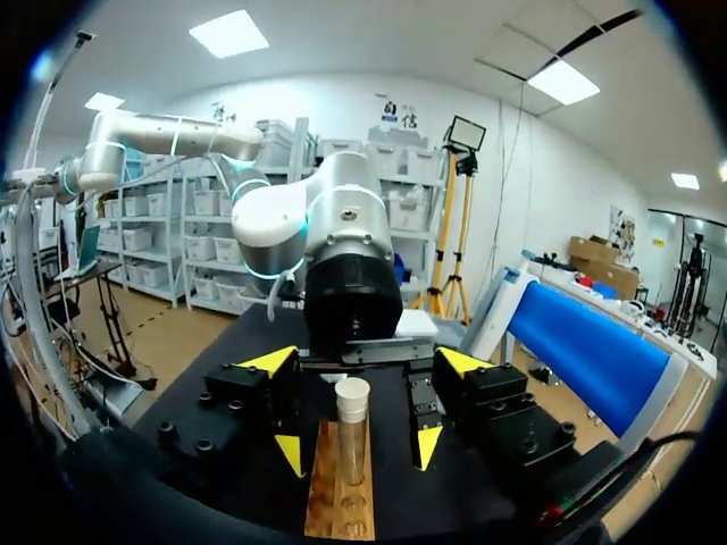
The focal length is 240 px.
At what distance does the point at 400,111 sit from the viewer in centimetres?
207.5

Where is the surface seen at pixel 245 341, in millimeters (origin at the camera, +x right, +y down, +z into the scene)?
(-301, 186, 513)

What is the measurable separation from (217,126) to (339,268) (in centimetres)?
56.4

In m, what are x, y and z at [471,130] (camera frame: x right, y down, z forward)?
(0.734, -0.960, 1.392)

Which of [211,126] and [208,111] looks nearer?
[211,126]

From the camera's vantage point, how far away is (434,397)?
0.164 meters

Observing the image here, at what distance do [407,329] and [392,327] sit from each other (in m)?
0.391

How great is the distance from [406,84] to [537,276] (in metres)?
2.341

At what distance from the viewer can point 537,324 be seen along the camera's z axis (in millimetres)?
207

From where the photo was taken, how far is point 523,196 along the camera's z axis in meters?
2.281

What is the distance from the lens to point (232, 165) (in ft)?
1.618

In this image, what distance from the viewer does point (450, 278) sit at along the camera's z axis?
1985 mm

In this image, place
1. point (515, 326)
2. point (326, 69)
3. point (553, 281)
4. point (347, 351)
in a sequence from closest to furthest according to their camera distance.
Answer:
1. point (347, 351)
2. point (515, 326)
3. point (553, 281)
4. point (326, 69)

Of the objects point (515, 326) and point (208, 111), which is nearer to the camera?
point (515, 326)

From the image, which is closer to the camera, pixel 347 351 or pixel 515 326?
pixel 347 351

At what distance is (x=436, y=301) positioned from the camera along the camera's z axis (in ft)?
5.821

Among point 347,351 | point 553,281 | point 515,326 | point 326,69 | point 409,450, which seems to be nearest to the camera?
point 347,351

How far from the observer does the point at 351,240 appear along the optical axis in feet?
0.734

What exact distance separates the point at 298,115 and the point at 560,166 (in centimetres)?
324.5

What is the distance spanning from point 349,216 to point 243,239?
138 mm

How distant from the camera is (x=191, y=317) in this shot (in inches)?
72.30

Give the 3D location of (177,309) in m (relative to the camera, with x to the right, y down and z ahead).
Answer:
(-2.018, 0.468, 1.912)

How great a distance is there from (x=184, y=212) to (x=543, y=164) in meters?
4.003
